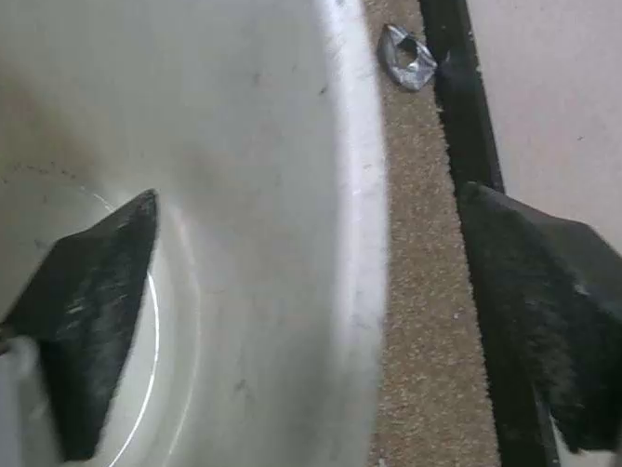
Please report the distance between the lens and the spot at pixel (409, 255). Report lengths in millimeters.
approx. 429 millimeters
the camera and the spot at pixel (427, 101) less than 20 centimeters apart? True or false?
false
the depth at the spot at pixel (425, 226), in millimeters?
approx. 439 millimeters
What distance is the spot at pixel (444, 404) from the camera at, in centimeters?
approx. 41 centimeters
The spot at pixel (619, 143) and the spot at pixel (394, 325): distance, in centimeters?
approx. 20 centimeters
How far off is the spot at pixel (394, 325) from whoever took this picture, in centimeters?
approx. 41 centimeters
